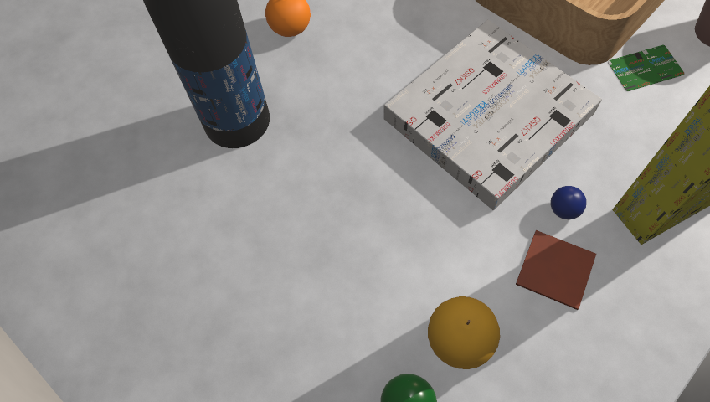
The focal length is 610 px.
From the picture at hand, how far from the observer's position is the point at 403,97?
2.527 ft

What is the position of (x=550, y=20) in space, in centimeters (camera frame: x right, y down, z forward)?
(25.9, -23.9, 80.4)

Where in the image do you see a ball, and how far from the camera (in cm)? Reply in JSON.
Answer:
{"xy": [568, 203], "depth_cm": 69.2}

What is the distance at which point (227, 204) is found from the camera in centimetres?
74.9

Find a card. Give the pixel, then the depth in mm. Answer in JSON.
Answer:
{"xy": [645, 68], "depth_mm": 815}

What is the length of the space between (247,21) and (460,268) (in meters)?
0.47

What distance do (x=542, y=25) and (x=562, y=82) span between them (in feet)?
0.33

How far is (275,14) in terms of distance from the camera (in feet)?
2.69

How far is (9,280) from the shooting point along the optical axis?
716 mm

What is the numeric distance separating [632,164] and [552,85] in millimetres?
139

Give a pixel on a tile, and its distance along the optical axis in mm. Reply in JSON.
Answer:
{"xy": [556, 270], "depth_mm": 691}

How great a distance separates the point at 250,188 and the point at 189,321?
0.583ft

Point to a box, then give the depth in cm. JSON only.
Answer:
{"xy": [491, 112], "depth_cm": 75.5}

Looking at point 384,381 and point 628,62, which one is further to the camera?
point 628,62

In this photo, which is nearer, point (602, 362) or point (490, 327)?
point (490, 327)

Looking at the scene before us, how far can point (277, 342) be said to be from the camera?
67.1 centimetres

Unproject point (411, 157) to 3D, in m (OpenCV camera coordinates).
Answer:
(0.072, -0.056, 0.769)

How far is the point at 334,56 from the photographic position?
846 millimetres

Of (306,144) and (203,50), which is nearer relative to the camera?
(203,50)

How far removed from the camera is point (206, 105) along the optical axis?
0.70 meters

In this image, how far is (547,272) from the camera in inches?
27.16
